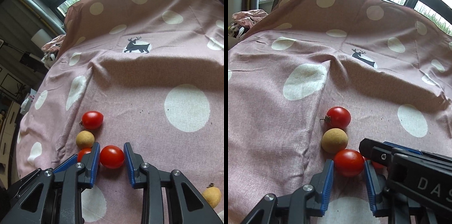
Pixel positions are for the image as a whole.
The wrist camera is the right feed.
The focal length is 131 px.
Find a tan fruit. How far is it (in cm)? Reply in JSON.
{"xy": [334, 140], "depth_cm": 12.8}
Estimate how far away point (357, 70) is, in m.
0.194
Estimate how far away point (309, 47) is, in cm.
22.3
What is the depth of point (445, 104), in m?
0.230
